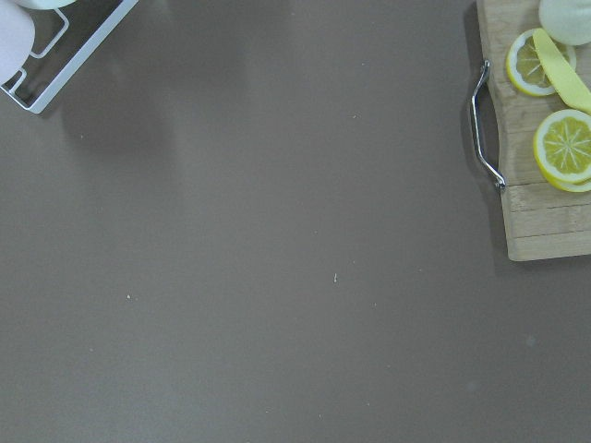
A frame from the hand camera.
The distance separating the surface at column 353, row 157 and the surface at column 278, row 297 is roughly 143mm.
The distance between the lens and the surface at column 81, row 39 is 394mm.
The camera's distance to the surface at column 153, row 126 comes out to 393mm.
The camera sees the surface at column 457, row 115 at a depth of 383mm.
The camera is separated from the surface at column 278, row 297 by 384mm.
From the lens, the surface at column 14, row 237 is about 394mm away.
